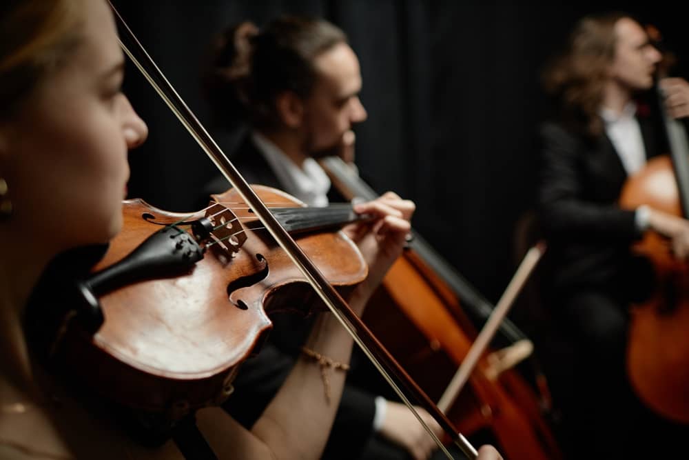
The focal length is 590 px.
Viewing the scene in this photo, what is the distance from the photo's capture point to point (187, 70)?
165 centimetres

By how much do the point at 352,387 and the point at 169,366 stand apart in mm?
721

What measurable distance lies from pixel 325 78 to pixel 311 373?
0.74 meters

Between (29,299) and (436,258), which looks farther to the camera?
(436,258)

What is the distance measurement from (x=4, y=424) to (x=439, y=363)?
764 mm

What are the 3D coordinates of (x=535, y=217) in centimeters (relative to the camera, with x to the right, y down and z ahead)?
(58, -4, 177)

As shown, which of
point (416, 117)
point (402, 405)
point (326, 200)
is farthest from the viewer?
point (416, 117)

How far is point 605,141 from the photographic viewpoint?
1.70 m

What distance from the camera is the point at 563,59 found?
6.22ft

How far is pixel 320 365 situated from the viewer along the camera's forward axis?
67 cm

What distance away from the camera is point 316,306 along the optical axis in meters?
0.62

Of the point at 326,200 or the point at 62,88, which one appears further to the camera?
the point at 326,200

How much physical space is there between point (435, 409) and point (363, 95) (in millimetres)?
1473

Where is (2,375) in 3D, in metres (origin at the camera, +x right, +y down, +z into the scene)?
(-0.25, 0.11, 0.43)

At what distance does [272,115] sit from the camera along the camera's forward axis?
1247 mm

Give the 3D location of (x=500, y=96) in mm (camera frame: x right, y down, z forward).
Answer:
(597, -511, 2238)

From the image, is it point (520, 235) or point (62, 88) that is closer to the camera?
point (62, 88)

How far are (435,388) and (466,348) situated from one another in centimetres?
10

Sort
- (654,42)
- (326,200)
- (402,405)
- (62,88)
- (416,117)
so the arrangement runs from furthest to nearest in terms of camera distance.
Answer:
(416,117) > (654,42) > (326,200) > (402,405) > (62,88)

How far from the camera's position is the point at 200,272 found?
498mm

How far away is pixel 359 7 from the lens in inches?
73.2

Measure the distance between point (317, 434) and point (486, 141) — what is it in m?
1.78

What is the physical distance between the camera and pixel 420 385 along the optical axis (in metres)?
1.07
